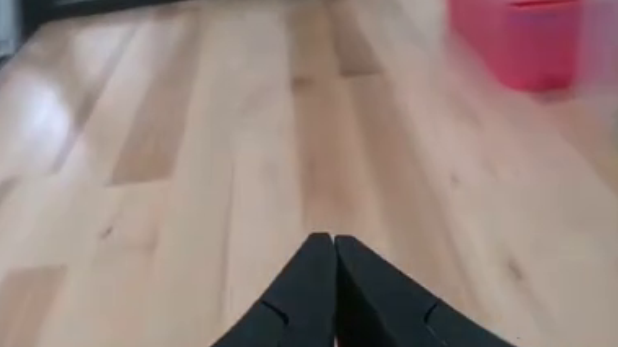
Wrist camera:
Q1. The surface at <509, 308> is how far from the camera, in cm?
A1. about 23.6 cm

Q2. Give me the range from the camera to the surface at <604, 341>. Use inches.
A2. about 8.7 in

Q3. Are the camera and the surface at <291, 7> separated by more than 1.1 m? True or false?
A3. false

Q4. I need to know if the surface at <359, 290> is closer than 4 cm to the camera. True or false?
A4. false

